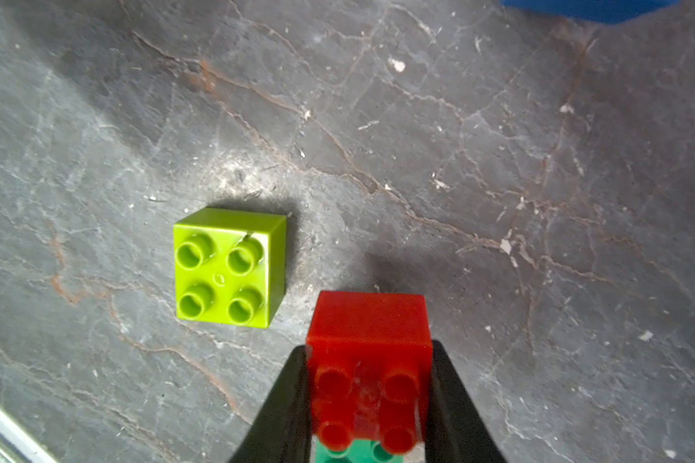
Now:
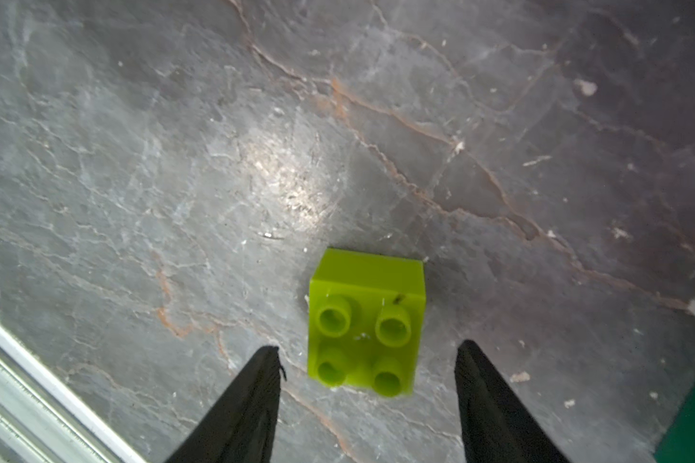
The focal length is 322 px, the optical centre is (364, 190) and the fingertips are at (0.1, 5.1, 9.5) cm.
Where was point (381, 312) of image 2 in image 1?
[231, 247]
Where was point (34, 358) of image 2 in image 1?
out of view
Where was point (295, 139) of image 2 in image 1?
[172, 111]
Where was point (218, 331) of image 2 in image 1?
[110, 295]
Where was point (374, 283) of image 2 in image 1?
[230, 225]
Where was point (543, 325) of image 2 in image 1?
[391, 269]
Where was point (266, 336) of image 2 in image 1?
[155, 297]
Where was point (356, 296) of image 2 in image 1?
[211, 234]
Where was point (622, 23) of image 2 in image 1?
[416, 16]
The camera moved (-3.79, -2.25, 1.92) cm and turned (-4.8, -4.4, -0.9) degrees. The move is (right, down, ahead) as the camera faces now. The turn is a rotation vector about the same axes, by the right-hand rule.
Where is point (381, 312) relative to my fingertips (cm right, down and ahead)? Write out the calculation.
Same point in image 1: (231, 247)
Lens distortion: small
Without the rotation = (231, 247) rotated by (4.8, 4.4, 0.9) degrees = (260, 217)
Parallax in x = 260 - 381 = -121 px
Pixels from centre = 260 - 364 = -104 px
Depth = (focal length · move right - pixels from centre · move ahead) / parallax = (322 · (-3.79) - (-104) · 1.92) / (-121) = (-1220.38 - (-199.68)) / (-121) = -1020.7 / (-121) = 8.4 cm
Right of the camera ≈ 0.4 cm
Down from the camera ≈ 3.0 cm
From the fingertips = (right, down, depth) - fingertips = (0.4, 3.0, 8.4) - (0.1, 5.1, 9.5) = (0.3, -2.1, -1.1) cm
Between the fingers? no
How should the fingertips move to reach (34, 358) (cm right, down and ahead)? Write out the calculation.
Same point in image 1: out of view, so can't triangulate
Depth ≈ 13.8 cm
Right of the camera ≈ -14.2 cm
Down from the camera ≈ 6.8 cm
From the fingertips = (right, down, depth) - fingertips = (-14.2, 6.8, 13.8) - (0.1, 5.1, 9.5) = (-14.3, 1.7, 4.3) cm
Between the fingers? no
